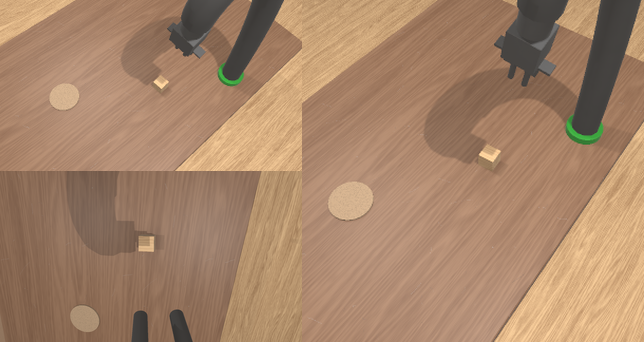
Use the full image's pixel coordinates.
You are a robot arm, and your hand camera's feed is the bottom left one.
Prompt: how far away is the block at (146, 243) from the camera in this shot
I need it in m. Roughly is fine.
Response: 0.37

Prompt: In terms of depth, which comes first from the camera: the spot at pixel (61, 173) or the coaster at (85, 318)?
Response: spot at pixel (61, 173)

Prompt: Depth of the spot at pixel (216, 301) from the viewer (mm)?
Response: 423

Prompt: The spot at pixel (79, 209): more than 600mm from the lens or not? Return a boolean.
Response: false

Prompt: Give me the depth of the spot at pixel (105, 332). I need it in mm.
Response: 498

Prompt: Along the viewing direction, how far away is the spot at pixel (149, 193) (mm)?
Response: 377

